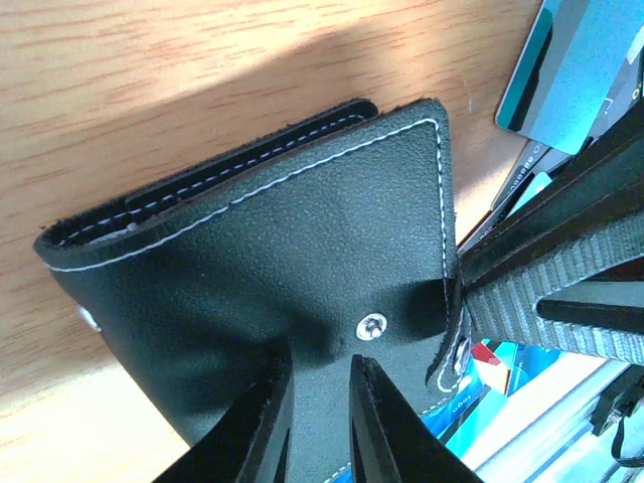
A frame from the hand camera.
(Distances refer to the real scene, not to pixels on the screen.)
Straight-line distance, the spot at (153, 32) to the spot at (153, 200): 1.1 inches.
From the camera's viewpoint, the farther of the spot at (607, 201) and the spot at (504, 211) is the spot at (504, 211).
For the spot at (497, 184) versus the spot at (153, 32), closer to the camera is the spot at (153, 32).
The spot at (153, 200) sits 2.9 inches from the camera.
